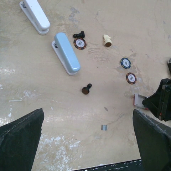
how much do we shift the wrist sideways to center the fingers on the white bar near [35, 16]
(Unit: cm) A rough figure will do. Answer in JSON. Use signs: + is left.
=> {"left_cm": 14}
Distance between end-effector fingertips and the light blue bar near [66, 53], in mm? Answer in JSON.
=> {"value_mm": 257}
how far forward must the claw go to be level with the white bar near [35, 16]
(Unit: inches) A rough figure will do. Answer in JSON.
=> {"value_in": 12}
